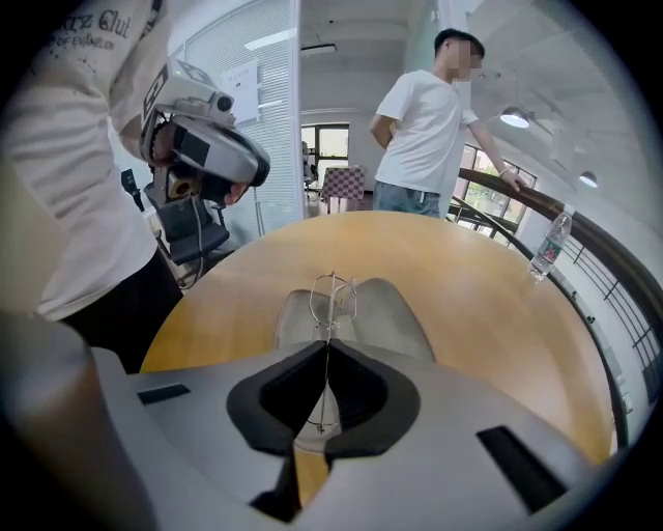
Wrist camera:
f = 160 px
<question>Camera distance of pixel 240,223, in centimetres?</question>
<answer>124.3</answer>
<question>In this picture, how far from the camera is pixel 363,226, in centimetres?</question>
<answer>44.7</answer>
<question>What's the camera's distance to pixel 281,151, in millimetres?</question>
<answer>914</answer>
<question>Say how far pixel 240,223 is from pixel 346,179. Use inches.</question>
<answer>71.2</answer>
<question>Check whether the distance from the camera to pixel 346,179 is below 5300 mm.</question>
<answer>Yes.</answer>
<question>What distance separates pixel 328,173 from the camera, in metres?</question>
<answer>2.333</answer>
